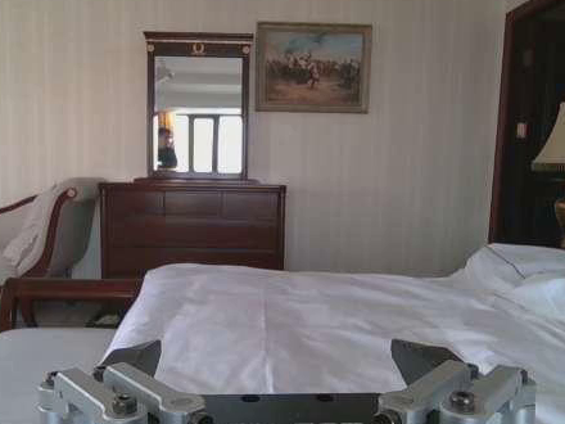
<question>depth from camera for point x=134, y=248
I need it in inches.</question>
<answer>~121.4 inches</answer>
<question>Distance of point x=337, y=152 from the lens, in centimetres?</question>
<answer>~367.1 centimetres</answer>
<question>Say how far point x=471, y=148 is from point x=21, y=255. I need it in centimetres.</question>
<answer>~311.5 centimetres</answer>
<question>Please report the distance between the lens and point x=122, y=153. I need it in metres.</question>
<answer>~3.511 metres</answer>
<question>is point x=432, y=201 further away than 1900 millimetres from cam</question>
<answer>Yes</answer>
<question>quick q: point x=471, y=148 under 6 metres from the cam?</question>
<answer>Yes</answer>
